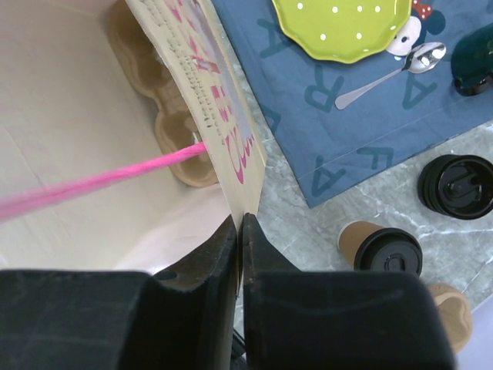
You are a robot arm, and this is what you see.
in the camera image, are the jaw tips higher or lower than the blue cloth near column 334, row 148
lower

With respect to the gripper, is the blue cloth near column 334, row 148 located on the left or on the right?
right

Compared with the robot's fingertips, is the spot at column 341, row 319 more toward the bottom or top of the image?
bottom

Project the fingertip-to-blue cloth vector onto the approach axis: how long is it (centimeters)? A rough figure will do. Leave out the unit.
24

